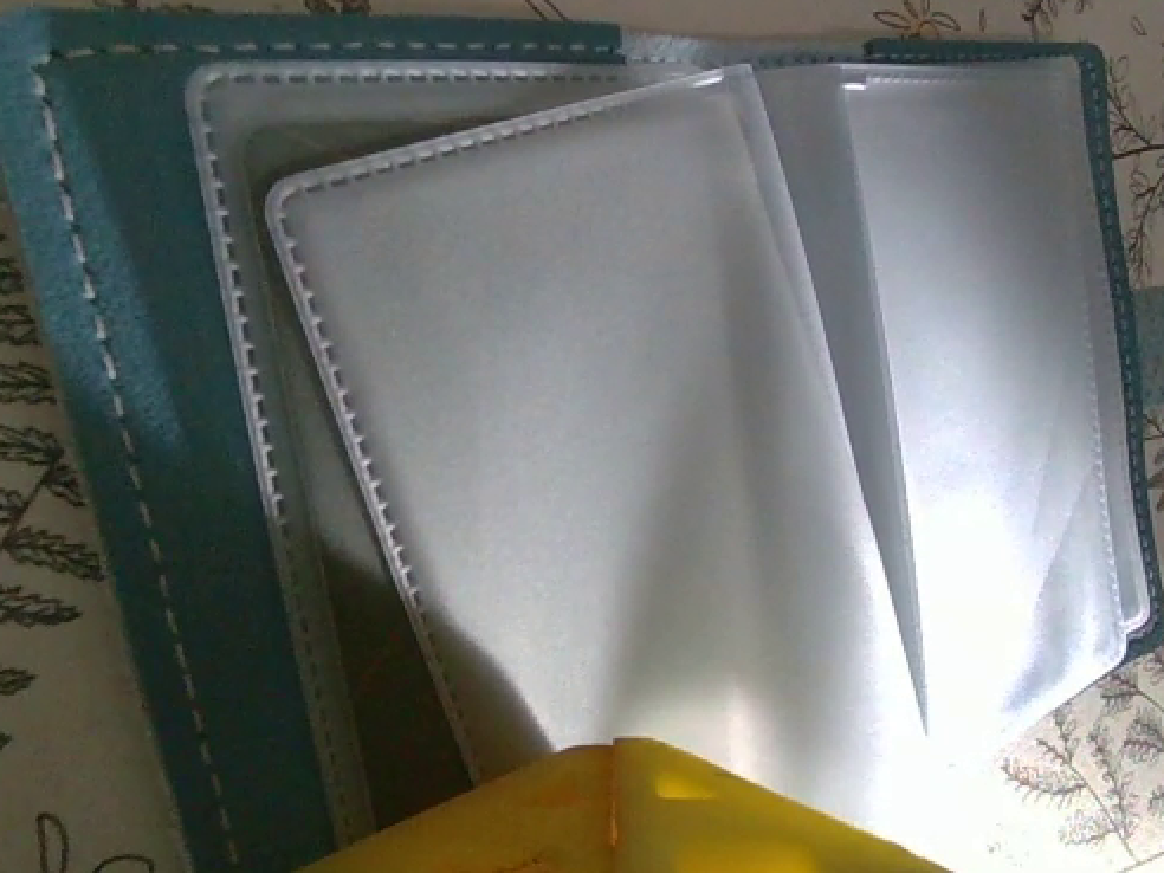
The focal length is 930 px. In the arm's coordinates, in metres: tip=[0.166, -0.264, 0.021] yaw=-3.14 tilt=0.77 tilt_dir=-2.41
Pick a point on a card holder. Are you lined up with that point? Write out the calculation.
Card holder: pixel (143, 479)
Spot straight below the gripper: (584, 776)
Gap right in the image ~ -0.043 m
Gap up in the image ~ 0.032 m
Image right, in the arm's axes = (cos(yaw), sin(yaw)) = (cos(-3.14), sin(-3.14)) = (-1.000, -0.002)
Image up, in the arm's axes = (-sin(yaw), cos(yaw)) = (0.002, -1.000)
Move = gap right * image right + gap up * image up = -0.043 * (-1.000, -0.002) + 0.032 * (0.002, -1.000) = (0.043, -0.032) m
New position = tip + move = (0.166, -0.264) + (0.043, -0.032) = (0.209, -0.296) m
Distance to move = sqrt(0.043**2 + (-0.032)**2) = 0.054 m
Lined up (within 0.02 m)? 0.054 >= 0.02, so no
